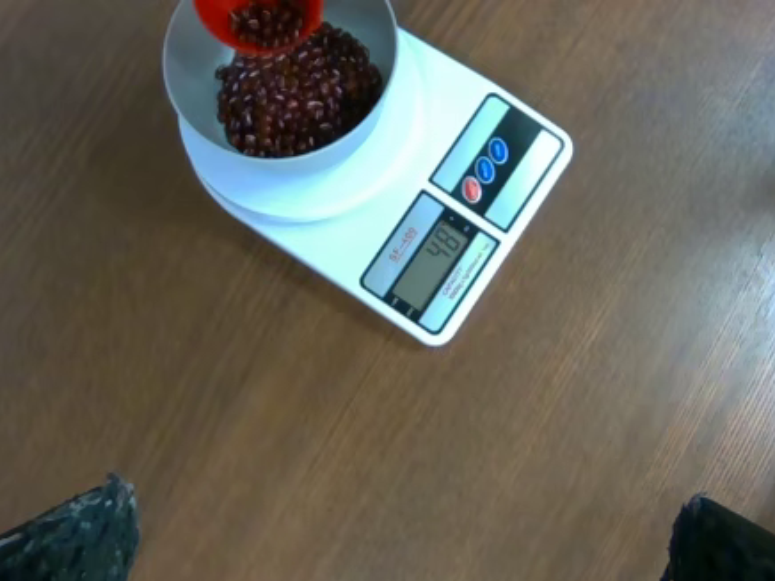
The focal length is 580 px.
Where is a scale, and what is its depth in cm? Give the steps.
Position in the image: (415, 214)
Endpoints: (298, 258), (435, 50)
Size in the image = sqrt((435 - 298)^2 + (258 - 50)^2) = 249 px
Real size ≈ 15.2 cm
Distance from the camera = focal length * real size / size in the image = 580 * 15.2 / 249 = 35.4 cm
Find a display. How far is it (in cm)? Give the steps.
Position in the image: (438, 254)
Endpoints: (407, 301), (456, 229)
Size in the image = sqrt((456 - 407)^2 + (301 - 229)^2) = 87 px
Real size ≈ 5.1 cm
Distance from the camera = focal length * real size / size in the image = 580 * 5.1 / 87 = 34.0 cm
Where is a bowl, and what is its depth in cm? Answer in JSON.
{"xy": [196, 54], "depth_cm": 31.1}
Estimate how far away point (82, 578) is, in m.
0.081
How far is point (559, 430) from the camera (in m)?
0.337
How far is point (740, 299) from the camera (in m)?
0.343
